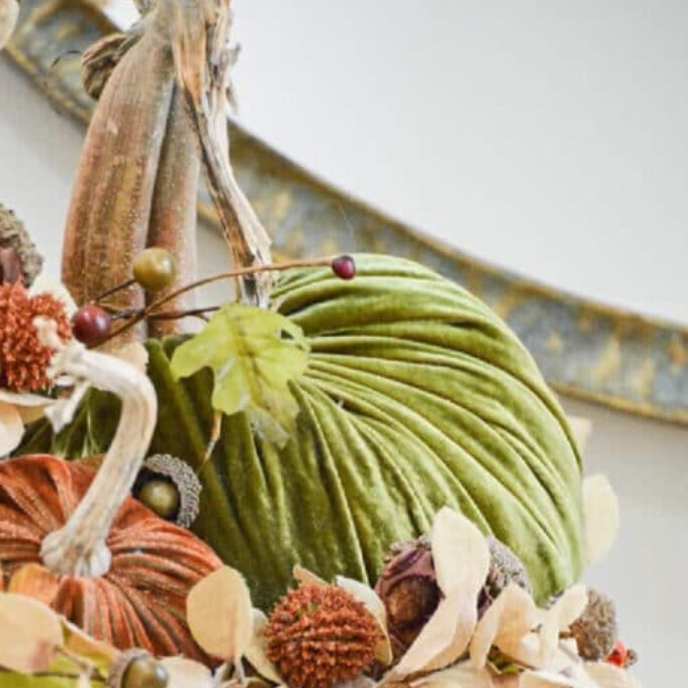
Check whether the width of the green leaf at [249, 366] is under 10 centimeters. (Y/N)

Y

